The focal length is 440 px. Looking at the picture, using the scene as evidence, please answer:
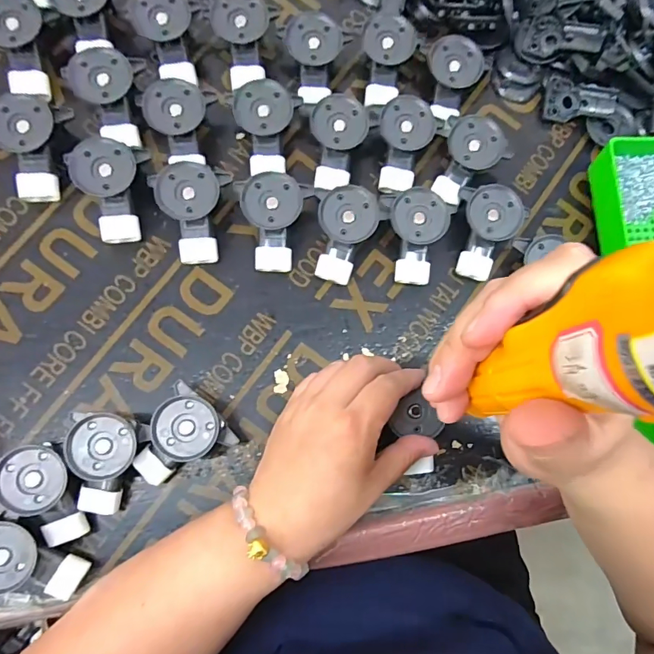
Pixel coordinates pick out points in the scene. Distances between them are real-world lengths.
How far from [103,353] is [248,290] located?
11.4 centimetres

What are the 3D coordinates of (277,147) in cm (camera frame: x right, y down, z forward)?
(-3.5, -13.4, 36.9)

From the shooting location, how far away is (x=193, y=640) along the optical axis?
243 millimetres

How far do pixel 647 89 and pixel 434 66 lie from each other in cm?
18.5

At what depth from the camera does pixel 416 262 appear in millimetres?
347

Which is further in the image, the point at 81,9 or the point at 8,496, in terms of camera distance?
the point at 81,9

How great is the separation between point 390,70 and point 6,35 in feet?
0.92

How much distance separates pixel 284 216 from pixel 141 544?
0.25m

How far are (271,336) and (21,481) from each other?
0.18 meters

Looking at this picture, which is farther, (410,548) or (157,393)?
(157,393)

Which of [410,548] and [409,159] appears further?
[409,159]

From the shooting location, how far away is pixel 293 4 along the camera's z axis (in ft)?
1.38

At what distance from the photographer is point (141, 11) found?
0.38 meters

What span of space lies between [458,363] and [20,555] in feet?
0.97

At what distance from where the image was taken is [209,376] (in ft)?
1.10

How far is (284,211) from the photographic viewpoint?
34.4 cm

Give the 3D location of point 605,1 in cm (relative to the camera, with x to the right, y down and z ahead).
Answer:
(21.8, -24.7, 35.9)

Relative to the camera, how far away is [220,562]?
24.1 centimetres

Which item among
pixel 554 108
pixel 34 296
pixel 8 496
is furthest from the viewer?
pixel 554 108

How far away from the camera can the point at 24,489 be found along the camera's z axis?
0.952ft

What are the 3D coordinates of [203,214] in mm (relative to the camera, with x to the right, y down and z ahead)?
(-86, -77, 344)

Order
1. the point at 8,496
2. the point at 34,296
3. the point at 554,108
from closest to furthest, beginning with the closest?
the point at 8,496 < the point at 34,296 < the point at 554,108

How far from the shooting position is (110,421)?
302 mm
